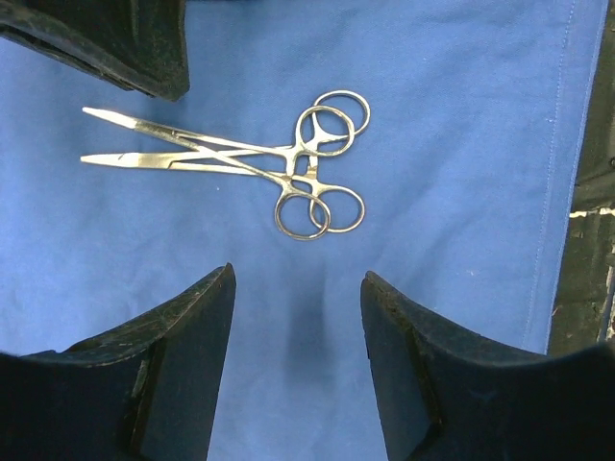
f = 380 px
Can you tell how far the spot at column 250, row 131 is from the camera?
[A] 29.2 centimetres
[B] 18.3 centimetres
[B]
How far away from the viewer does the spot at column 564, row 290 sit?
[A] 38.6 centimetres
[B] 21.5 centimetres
[B]
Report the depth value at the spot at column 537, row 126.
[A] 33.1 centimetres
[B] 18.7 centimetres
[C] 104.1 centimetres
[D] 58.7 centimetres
[B]
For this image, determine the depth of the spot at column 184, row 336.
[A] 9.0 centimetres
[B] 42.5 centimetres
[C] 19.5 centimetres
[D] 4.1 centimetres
[A]
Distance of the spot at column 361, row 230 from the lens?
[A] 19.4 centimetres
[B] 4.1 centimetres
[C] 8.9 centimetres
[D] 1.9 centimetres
[A]
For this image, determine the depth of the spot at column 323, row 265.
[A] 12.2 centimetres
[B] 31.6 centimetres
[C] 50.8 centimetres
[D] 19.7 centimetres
[D]
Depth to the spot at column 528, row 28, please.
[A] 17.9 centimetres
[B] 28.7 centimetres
[A]
